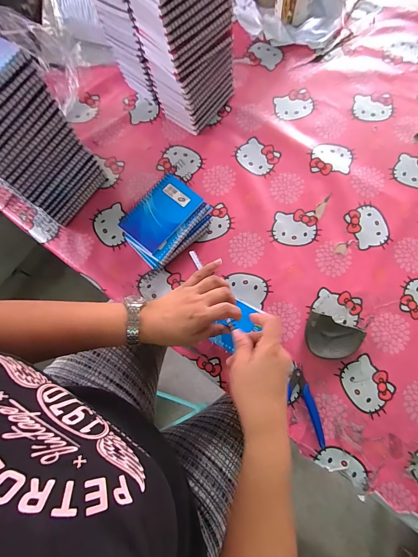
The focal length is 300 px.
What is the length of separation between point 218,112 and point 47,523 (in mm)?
683

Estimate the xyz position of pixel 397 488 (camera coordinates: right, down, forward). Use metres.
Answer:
(0.276, 0.308, 0.398)

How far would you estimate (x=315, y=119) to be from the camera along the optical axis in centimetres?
62.6

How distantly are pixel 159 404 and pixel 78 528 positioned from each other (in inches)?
39.40

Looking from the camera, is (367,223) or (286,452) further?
(367,223)

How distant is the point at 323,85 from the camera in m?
0.649

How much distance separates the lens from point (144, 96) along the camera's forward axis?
2.193 ft

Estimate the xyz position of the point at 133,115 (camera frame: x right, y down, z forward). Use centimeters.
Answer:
(-15.3, -33.2, 66.5)

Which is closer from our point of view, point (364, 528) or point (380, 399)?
point (380, 399)

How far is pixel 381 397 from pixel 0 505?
47.4 cm

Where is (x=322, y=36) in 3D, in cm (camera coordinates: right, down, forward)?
(24.8, -51.6, 68.2)

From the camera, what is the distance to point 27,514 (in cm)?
19.8

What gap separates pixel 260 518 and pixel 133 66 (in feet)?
2.446

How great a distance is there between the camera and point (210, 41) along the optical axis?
0.526 m

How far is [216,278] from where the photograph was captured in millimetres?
424

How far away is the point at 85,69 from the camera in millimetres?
715

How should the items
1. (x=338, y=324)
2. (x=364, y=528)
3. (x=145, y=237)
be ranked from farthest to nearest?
(x=364, y=528)
(x=145, y=237)
(x=338, y=324)

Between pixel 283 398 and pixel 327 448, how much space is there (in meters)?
0.204

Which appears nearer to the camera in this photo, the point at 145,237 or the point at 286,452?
the point at 286,452

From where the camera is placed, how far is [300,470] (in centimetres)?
102.3

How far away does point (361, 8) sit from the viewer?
0.700 meters

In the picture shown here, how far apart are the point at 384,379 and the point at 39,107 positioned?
0.641 m

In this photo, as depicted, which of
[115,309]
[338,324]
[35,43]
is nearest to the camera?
[115,309]
